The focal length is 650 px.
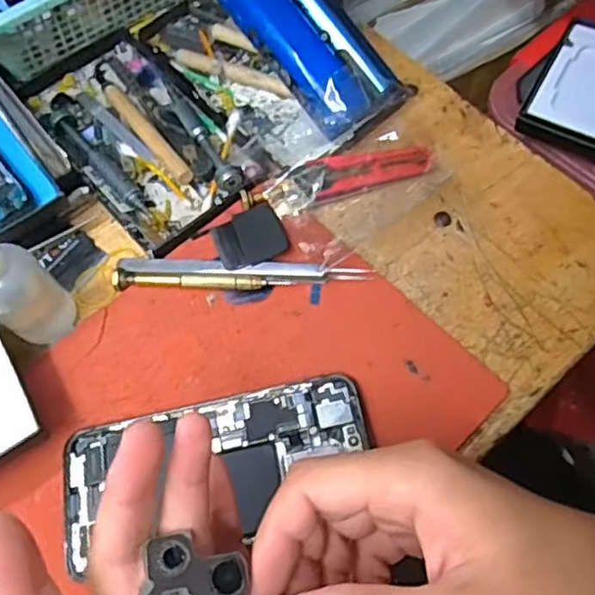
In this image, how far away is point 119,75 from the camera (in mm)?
468

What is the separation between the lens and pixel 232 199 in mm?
416

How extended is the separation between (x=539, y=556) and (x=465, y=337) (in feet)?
0.58

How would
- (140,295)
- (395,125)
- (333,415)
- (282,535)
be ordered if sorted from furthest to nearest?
(395,125) → (140,295) → (333,415) → (282,535)

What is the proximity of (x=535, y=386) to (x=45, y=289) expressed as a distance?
28.0 cm

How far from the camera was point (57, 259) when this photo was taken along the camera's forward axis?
1.361 feet

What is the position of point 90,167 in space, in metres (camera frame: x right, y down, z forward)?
(-0.136, -0.085, 0.428)

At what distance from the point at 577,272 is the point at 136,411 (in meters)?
0.27

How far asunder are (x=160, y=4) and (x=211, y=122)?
11.4 cm

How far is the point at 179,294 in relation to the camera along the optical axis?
395 mm

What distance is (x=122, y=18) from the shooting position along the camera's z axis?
47.0 cm

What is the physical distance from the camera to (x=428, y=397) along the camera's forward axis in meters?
0.36

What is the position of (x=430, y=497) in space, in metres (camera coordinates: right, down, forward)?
(0.046, 0.069, 0.224)

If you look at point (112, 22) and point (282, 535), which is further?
point (112, 22)

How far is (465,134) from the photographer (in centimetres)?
43.7

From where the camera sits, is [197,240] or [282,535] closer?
[282,535]

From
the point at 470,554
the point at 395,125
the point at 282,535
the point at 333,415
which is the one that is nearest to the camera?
the point at 470,554

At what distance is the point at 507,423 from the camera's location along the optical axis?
35.7 cm

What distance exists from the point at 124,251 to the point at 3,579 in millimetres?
247

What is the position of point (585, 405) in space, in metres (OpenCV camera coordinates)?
(0.354, 0.132, 0.787)

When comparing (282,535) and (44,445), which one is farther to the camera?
(44,445)

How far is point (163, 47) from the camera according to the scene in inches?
18.76

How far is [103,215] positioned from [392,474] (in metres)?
0.28
